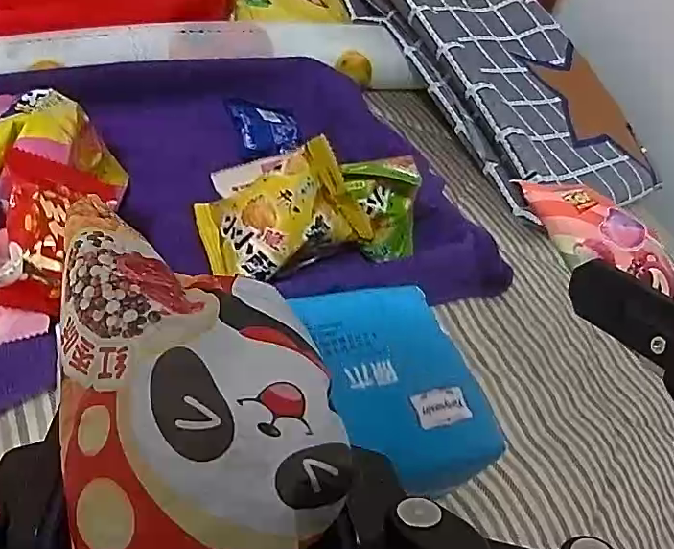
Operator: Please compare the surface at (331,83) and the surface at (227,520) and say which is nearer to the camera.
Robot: surface at (227,520)
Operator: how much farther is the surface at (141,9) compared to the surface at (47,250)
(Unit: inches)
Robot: 7.5
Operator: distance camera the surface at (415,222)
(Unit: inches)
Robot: 14.1
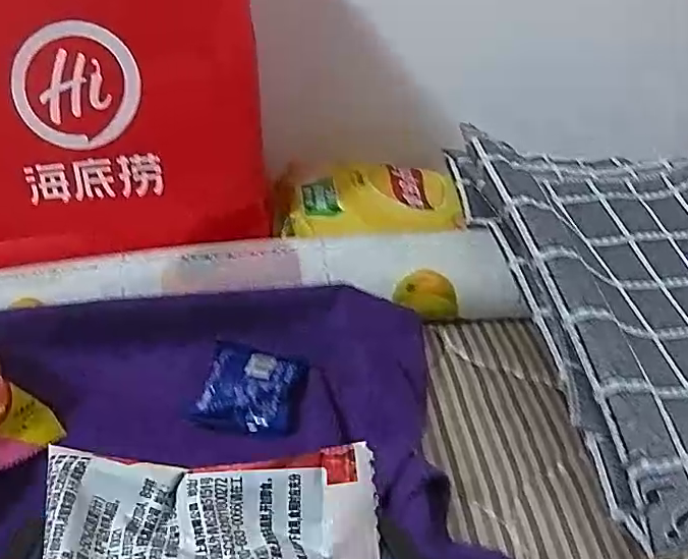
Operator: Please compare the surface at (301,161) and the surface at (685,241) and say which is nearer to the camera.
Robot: surface at (685,241)
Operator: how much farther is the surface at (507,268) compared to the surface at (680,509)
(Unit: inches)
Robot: 6.1
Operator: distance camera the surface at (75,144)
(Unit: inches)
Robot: 14.5
